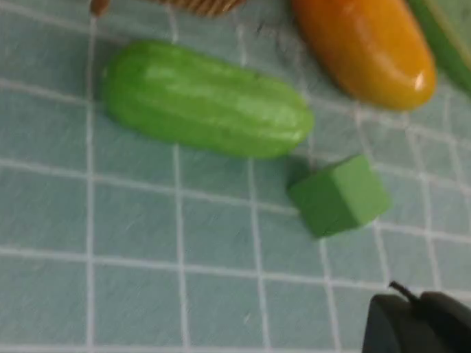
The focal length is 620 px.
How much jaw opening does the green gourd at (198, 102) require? Something like 4.5cm.
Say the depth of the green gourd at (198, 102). I'd estimate 29.7cm.
